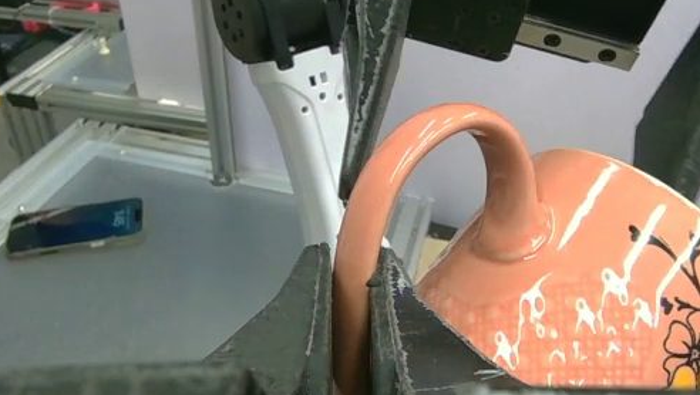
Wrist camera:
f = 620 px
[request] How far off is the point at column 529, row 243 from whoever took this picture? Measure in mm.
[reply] Approximately 142 millimeters
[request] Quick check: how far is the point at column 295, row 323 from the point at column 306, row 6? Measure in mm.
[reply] Approximately 401 millimeters
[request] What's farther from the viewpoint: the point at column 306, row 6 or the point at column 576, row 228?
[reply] The point at column 306, row 6
